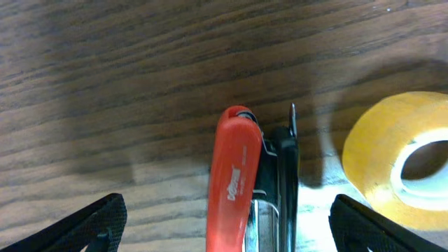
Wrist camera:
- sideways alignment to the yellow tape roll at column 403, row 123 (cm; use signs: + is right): +6.3
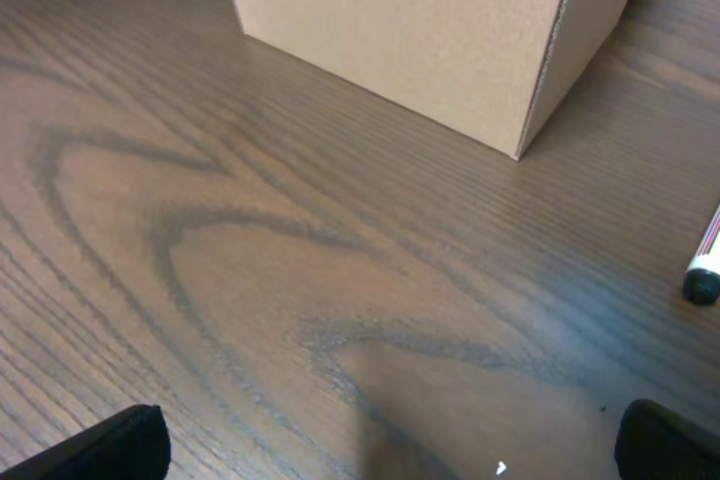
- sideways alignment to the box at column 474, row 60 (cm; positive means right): +3.7
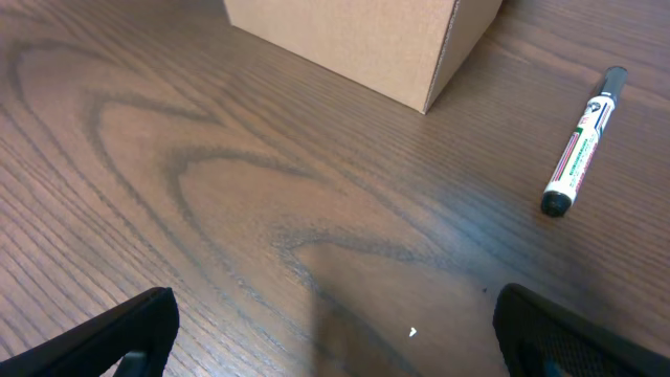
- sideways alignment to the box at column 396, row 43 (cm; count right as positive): +3.9
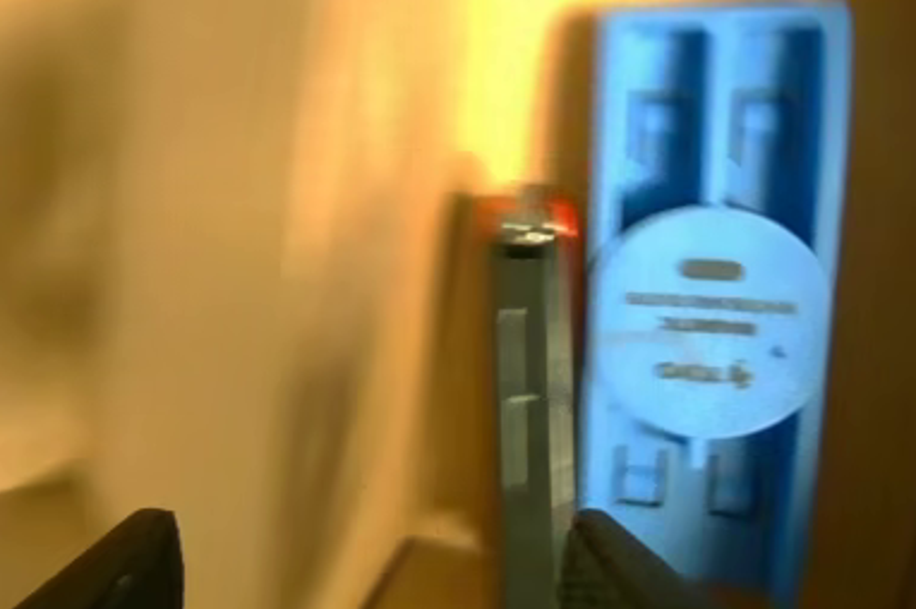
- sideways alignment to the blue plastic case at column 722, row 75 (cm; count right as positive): +8.2
